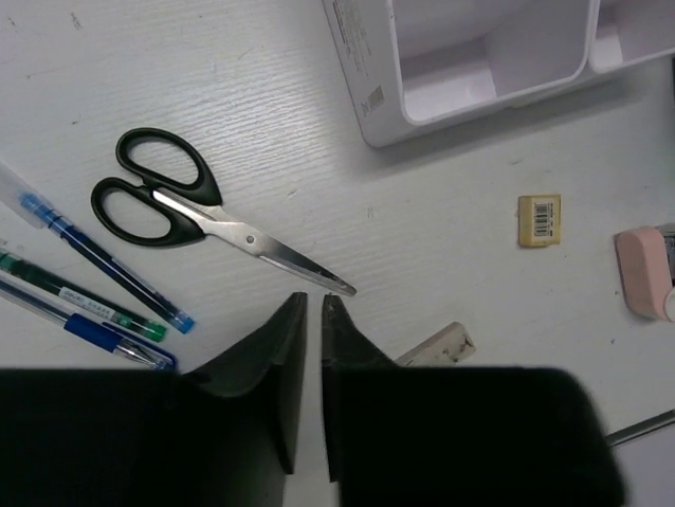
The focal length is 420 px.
**Question:** Which of pixel (372, 50) or pixel (600, 228) is the shorter distance from the camera?
**Answer:** pixel (372, 50)

**Question:** Nearer to camera: pixel (152, 72), or pixel (440, 299)?
**Answer:** pixel (152, 72)

**Question:** distance pixel (644, 222) and pixel (32, 247)
(Unit: cm) Number only.
**Answer:** 39.1

**Question:** For this image, is pixel (644, 222) less than 20 cm away from the camera?
**Answer:** no

**Question:** How far from the camera would you say pixel (475, 143) is? (Unit: cm) Number only.
**Answer:** 26.6

**Question:** Quick check: how far is pixel (600, 228) from pixel (440, 299)? (Unit: cm) Number only.
**Answer:** 12.5

**Question:** Estimate the distance that separates pixel (152, 72) and pixel (475, 143). (Unit: cm) Number only.
**Answer:** 19.6

**Question:** camera to pixel (32, 247) distance pls
(Unit: cm) Number only.
**Answer:** 22.3

